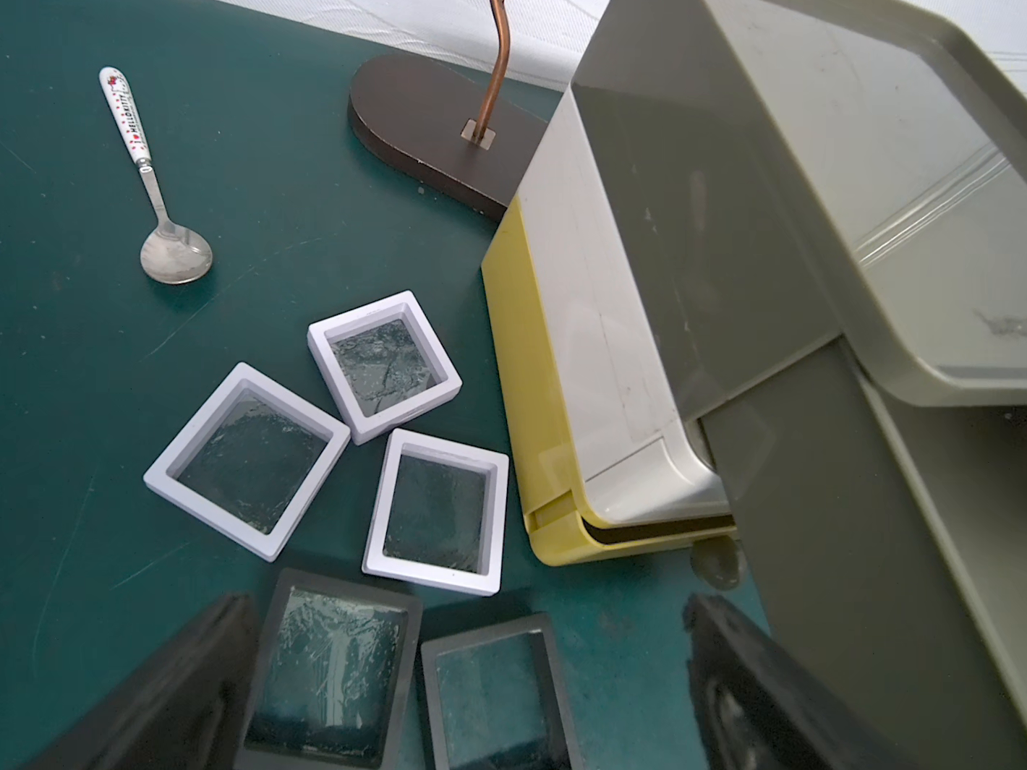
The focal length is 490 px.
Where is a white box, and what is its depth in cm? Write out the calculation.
Location: (244, 383)
Edges: (190, 421), (313, 497)
Apparent span = √((313 − 190)² + (497 − 421)²) = 145 px
Actual span ≈ 7.0 cm
Depth = focal length × actual span ÷ apparent span = 490 × 7.0 ÷ 145 = 23.7 cm
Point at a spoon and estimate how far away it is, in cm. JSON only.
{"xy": [177, 257], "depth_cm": 27.8}
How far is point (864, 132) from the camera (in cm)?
18.5
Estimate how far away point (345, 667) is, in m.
0.223
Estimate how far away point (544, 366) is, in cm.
26.8
